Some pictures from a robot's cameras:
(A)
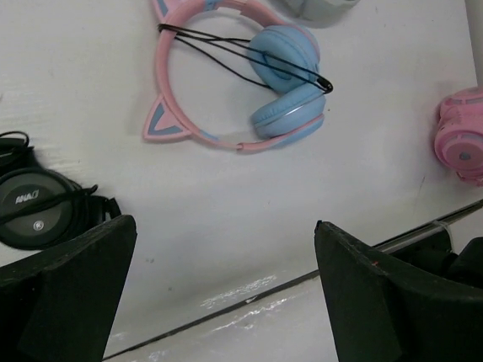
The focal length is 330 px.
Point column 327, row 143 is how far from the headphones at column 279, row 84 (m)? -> approximately 0.122 meters
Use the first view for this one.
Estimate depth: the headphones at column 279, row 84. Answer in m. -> approximately 0.415 meters
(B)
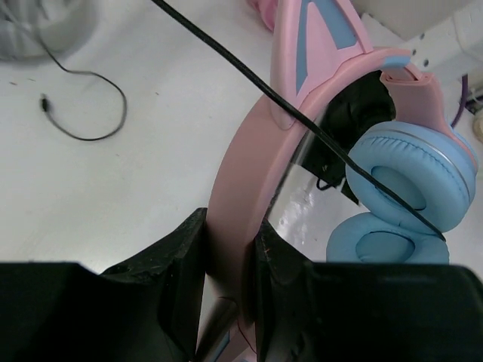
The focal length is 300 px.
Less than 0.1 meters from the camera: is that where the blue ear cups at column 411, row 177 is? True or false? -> false
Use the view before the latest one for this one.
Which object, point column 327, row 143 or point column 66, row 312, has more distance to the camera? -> point column 327, row 143
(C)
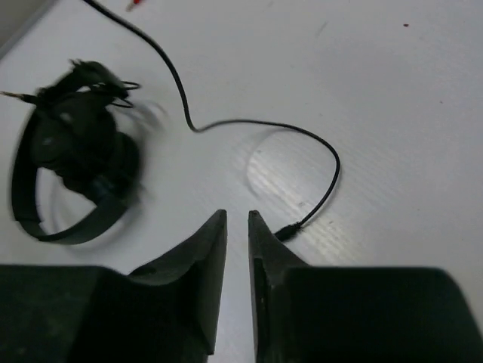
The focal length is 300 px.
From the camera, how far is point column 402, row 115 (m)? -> approximately 0.208 meters
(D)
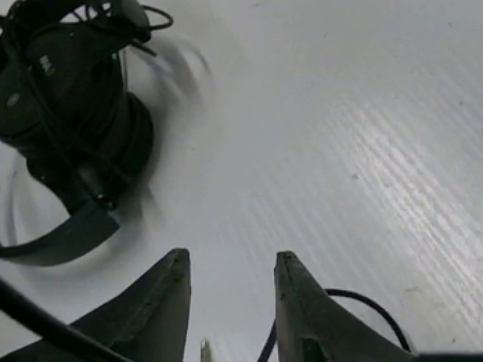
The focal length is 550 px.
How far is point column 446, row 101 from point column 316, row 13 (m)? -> approximately 0.086 meters
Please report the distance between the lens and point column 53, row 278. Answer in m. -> approximately 0.301 meters
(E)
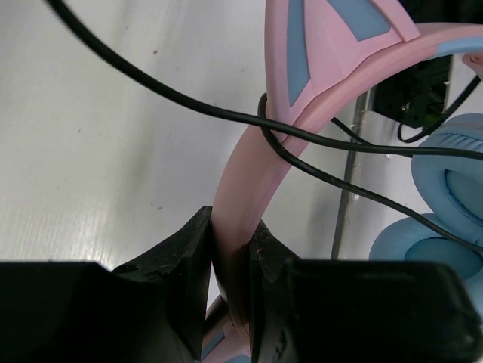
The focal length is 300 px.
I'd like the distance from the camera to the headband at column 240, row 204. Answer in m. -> approximately 0.102 meters
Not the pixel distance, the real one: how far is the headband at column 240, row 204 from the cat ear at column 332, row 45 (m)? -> approximately 0.056 meters
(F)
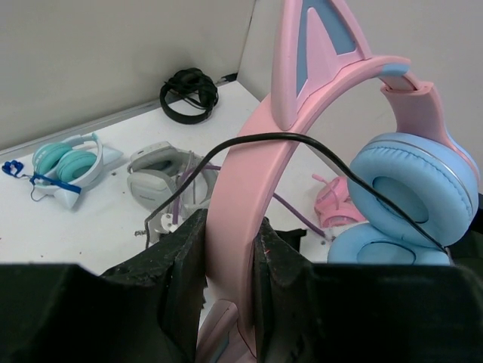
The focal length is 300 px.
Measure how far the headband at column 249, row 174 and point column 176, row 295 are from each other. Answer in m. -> approximately 0.049 meters
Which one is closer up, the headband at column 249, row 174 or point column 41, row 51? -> the headband at column 249, row 174
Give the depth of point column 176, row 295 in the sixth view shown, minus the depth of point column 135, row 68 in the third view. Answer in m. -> -0.243 meters
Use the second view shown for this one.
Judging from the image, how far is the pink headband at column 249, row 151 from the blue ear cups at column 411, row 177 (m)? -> approximately 0.125 meters
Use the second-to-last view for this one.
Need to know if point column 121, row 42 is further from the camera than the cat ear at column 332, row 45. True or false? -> true
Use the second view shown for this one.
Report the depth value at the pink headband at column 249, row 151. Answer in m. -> approximately 0.111 meters
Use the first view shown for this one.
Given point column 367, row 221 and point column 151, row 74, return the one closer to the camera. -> point column 151, row 74
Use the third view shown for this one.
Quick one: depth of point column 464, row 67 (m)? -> approximately 0.204 meters
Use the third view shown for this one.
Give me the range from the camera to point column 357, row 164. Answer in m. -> approximately 0.208 meters
